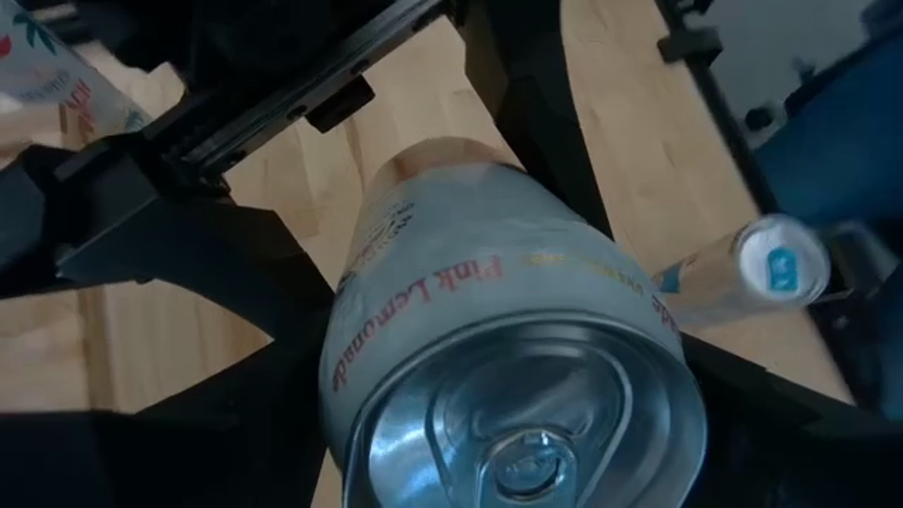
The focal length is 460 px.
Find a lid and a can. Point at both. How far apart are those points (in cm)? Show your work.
Lid: at (543, 414), depth ≈ 7.6 cm
Can: at (510, 390), depth ≈ 7.5 cm
Difference across the image ≈ 0.7 cm
Depth difference = 7.6 − 7.5 = 0.1 cm
Straight-line distance = √(difference across the image² + depth difference²) = √(0.7² + 0.1²) = 0.7 cm
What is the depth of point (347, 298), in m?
0.09
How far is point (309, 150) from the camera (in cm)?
43.2
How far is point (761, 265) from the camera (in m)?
0.26
